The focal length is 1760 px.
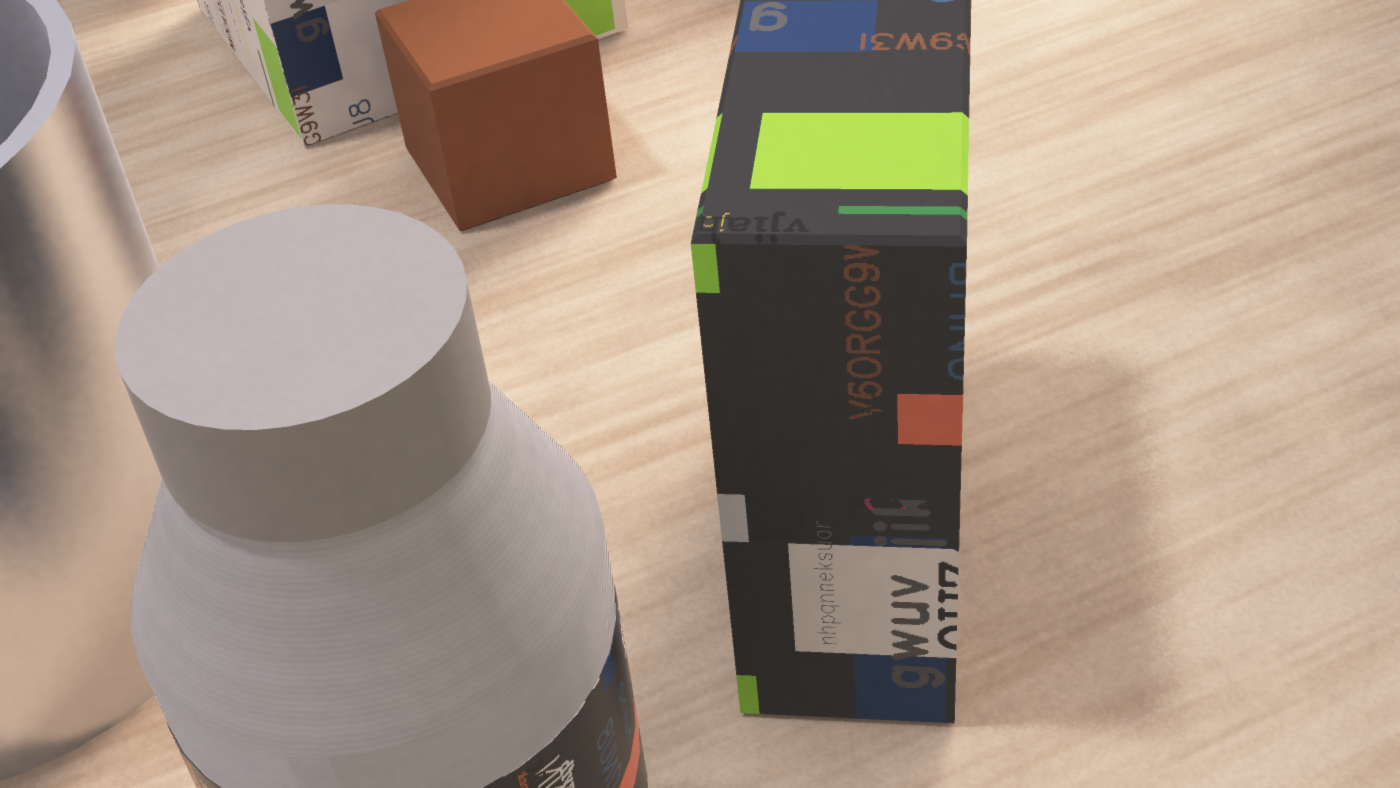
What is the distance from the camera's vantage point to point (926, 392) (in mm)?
198

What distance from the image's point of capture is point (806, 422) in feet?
0.666

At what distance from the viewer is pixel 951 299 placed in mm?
188

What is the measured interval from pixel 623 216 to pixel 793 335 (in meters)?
0.141

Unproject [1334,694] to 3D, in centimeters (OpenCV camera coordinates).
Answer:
(8.5, 4.0, 23.7)

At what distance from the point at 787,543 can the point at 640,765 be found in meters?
0.038

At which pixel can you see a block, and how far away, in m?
[498,102], 0.316 m

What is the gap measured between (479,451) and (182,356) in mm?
27

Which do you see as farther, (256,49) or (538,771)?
(256,49)

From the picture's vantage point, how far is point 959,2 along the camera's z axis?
21.8 cm

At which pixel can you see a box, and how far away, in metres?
[839, 351], 0.195 metres

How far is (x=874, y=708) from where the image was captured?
0.237 metres

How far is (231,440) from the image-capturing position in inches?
5.52

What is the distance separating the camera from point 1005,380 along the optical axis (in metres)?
0.288

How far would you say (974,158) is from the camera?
33.5cm

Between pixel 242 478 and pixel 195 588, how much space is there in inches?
0.66

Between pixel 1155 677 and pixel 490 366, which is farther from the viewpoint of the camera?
pixel 490 366

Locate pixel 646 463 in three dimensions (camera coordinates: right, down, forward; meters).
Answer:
(-0.009, 0.011, 0.280)
